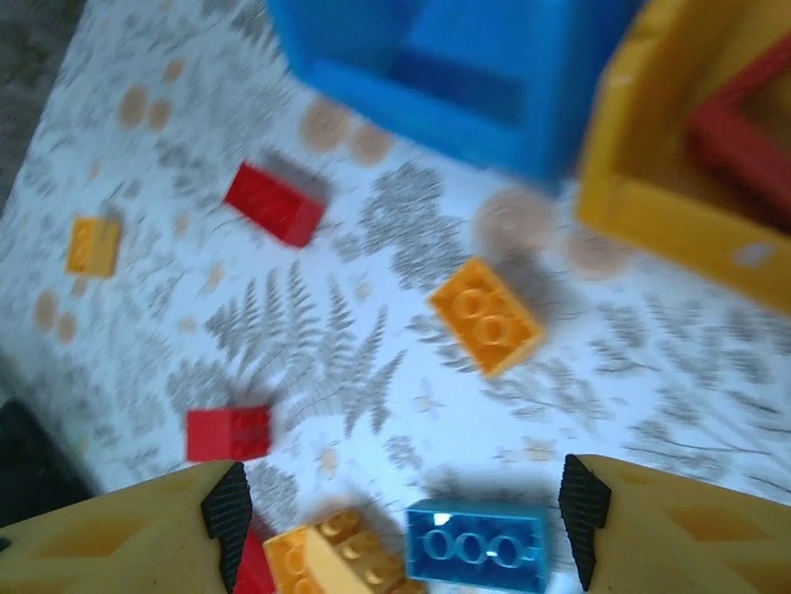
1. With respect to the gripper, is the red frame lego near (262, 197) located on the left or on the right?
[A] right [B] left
B
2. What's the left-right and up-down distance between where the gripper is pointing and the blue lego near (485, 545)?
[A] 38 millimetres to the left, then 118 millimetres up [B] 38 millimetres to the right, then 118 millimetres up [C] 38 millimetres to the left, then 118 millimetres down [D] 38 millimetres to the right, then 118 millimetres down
D
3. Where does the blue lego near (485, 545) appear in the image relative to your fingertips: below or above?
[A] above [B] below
B
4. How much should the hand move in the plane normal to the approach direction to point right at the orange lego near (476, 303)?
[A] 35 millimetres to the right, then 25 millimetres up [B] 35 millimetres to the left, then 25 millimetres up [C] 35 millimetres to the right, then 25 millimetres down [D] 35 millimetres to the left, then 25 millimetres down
C
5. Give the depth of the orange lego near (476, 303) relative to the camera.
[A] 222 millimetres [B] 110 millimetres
A
